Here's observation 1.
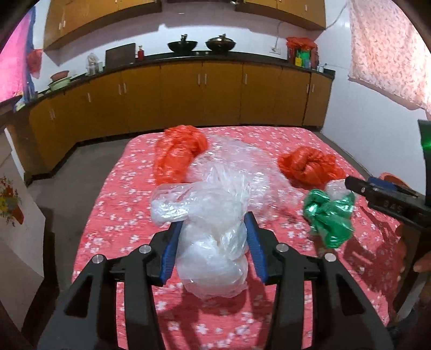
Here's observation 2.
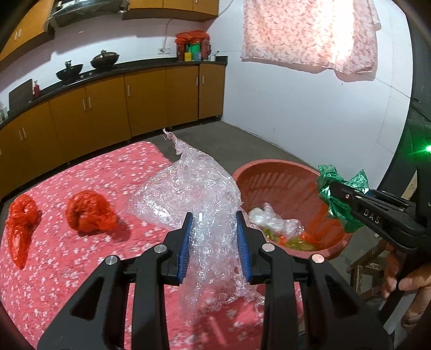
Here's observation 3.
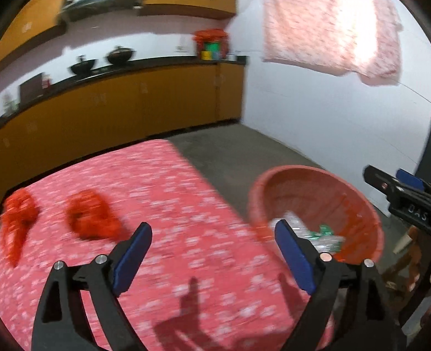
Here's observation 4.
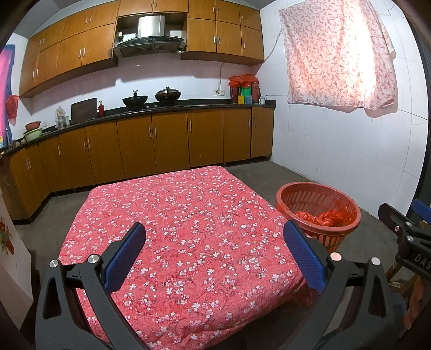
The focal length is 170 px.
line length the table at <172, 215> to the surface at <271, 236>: 22.9 cm
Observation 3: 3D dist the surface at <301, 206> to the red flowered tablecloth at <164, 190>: 31.9 cm
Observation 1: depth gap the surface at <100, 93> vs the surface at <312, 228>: 100.1 cm
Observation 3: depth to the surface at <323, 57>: 85.3 cm
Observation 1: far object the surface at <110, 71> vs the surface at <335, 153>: the surface at <110, 71>
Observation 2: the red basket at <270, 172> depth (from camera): 40.4 cm
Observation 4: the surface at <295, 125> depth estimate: 171.2 cm
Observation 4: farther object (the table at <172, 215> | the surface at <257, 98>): the surface at <257, 98>
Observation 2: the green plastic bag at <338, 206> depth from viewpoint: 15.9 cm
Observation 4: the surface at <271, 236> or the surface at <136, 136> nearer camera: the surface at <271, 236>
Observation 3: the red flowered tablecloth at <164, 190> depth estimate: 27.4 cm
